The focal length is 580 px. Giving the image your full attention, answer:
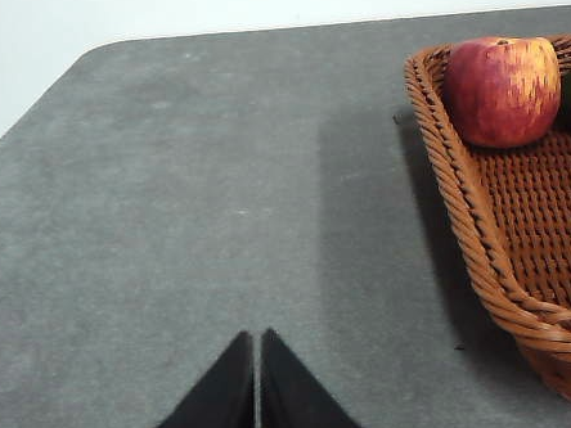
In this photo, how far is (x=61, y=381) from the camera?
0.267 meters

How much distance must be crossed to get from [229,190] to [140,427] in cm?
18.8

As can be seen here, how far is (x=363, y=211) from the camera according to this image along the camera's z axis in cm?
36.5

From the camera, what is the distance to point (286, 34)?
701 mm

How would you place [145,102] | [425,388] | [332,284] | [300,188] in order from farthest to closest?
[145,102] → [300,188] → [332,284] → [425,388]

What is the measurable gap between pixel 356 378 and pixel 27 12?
2.136 ft

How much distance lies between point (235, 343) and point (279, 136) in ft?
1.169

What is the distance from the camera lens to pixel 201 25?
0.702 metres

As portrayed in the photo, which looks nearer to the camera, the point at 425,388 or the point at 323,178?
the point at 425,388

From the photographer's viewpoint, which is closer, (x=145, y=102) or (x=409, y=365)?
(x=409, y=365)

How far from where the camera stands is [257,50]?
2.168ft

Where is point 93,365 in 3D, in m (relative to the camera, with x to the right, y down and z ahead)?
(-0.091, 0.072, 0.273)

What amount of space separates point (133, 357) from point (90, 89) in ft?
1.345

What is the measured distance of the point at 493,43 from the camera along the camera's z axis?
365mm

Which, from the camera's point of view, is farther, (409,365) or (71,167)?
(71,167)

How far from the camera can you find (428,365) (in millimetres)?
262

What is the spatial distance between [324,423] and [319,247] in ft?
0.833

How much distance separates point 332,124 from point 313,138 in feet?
0.096

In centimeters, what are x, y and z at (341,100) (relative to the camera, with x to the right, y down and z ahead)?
(4.9, -9.9, 51.0)

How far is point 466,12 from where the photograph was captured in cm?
69.5

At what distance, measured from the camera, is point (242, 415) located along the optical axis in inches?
3.82

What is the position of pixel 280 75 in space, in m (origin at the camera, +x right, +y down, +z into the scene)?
(-0.005, -0.139, 0.581)

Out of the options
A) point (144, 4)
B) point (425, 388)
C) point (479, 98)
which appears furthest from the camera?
point (144, 4)
